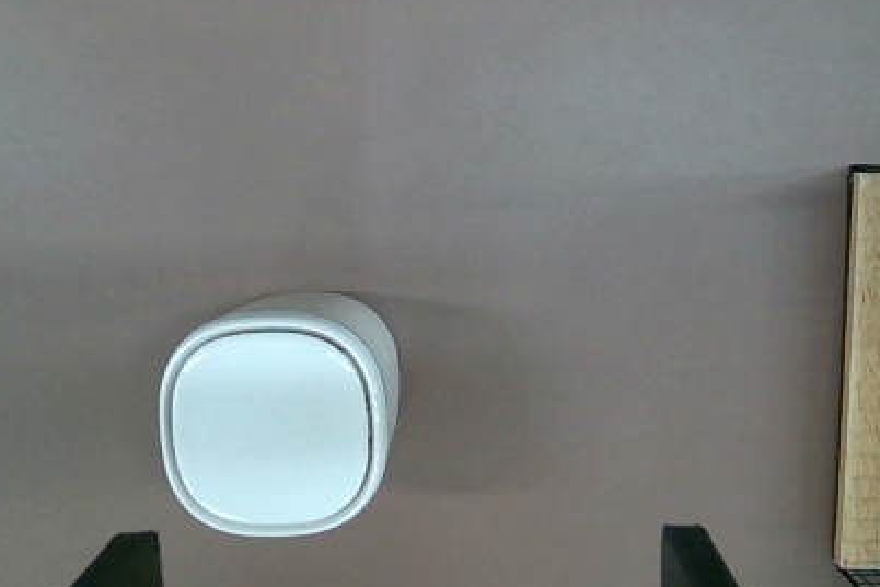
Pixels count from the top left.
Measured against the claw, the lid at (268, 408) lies left.
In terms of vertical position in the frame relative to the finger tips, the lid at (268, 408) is further up.
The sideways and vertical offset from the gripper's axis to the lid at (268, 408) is 11 centimeters left and 9 centimeters down.
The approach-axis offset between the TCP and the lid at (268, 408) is 32 centimeters.
